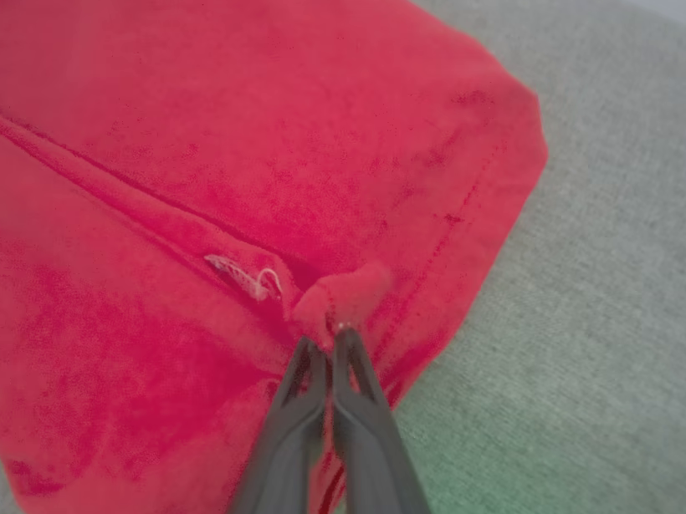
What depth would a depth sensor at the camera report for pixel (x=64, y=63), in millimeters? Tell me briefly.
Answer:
Looks like 165 mm.
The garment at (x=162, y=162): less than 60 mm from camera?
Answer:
No.
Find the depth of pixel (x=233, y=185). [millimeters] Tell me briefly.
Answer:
Close to 143 mm.
